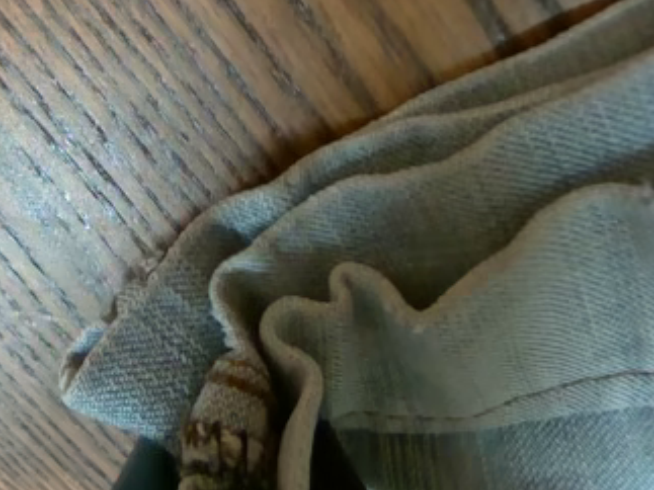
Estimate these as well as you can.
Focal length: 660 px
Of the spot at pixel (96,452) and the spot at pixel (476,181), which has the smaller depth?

spot at pixel (476,181)

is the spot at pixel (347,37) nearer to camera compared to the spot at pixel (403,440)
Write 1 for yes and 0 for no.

1

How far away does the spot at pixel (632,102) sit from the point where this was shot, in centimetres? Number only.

7.1

